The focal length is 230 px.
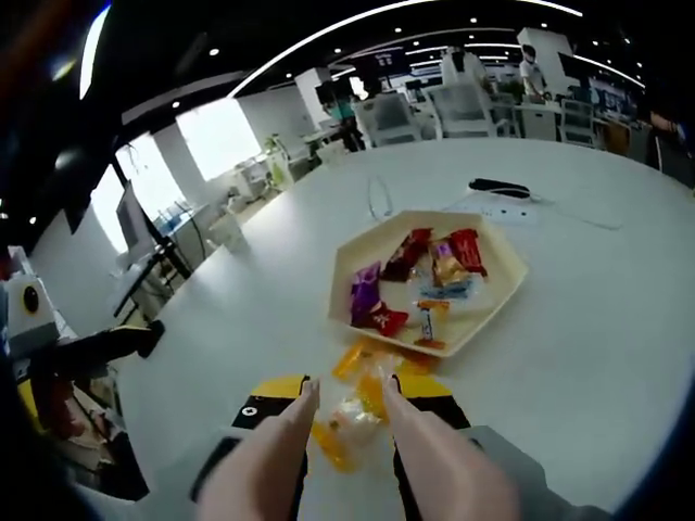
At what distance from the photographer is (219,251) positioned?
566 millimetres

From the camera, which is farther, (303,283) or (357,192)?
(357,192)

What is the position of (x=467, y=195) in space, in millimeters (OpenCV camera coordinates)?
(205, -129, 356)

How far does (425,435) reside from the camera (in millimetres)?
56

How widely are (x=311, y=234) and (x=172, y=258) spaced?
0.629 metres

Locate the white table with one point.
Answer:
(608, 326)

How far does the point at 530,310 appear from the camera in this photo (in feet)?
0.554

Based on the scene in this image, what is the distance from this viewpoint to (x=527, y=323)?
162 millimetres

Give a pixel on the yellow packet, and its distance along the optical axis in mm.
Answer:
(353, 418), 143 mm

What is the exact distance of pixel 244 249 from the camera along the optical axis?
50.0cm

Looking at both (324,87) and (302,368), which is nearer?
(302,368)

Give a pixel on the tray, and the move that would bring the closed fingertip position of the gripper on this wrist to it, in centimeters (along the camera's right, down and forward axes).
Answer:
(358,258), offset (-0.2, -6.8, 17.1)

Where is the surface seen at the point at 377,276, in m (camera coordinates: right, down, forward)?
(0.028, 0.008, 0.250)

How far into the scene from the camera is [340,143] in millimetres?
864

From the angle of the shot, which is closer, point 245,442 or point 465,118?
point 245,442

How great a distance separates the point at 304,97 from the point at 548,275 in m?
6.789

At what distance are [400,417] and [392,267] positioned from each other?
194mm

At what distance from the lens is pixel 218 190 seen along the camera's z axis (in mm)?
4101

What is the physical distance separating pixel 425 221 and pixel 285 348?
24.1 centimetres

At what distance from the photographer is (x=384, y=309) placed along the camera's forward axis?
8.19 inches
